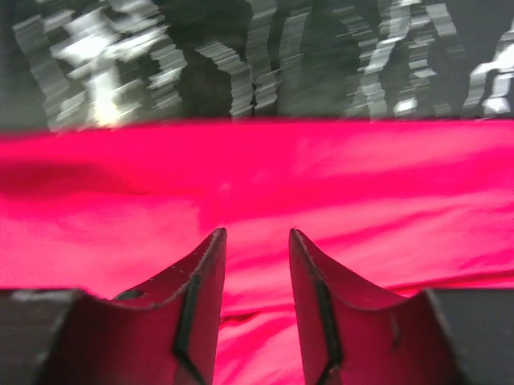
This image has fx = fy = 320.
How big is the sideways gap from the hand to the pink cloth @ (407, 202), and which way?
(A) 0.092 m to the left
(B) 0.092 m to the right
(B) 0.092 m to the right
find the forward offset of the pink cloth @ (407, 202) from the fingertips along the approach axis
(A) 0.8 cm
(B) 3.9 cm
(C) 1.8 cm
(B) 3.9 cm
